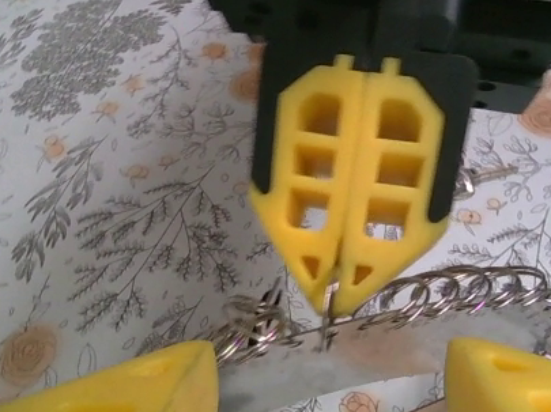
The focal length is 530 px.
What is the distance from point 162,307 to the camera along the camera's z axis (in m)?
0.280

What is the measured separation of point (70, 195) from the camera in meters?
0.332

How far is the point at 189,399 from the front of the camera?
0.258ft

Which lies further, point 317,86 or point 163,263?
point 163,263

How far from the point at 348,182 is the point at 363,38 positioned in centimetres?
3.5

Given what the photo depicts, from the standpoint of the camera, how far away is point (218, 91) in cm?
38.2

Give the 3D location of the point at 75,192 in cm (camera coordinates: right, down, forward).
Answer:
(-12.1, -0.9, 33.3)

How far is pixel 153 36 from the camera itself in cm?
43.2

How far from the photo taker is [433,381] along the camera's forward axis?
24.3 cm

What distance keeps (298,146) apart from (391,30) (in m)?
0.035

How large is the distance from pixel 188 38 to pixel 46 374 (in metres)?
0.271

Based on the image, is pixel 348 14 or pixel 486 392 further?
pixel 348 14

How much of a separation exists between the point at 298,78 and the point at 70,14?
0.404 meters

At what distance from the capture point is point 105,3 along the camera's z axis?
0.468 metres

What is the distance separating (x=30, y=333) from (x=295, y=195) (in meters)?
0.203

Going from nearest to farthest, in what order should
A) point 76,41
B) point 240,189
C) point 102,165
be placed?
point 240,189
point 102,165
point 76,41

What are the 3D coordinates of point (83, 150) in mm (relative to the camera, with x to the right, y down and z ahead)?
(-125, -37, 356)

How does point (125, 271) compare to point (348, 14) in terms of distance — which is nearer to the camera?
point (348, 14)

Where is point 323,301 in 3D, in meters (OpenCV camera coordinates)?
(0.012, 0.024, 0.134)

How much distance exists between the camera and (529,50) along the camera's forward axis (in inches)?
5.59

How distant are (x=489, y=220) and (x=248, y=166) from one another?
0.486ft

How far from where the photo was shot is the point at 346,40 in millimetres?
124

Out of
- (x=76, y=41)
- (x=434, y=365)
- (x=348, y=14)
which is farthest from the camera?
(x=76, y=41)
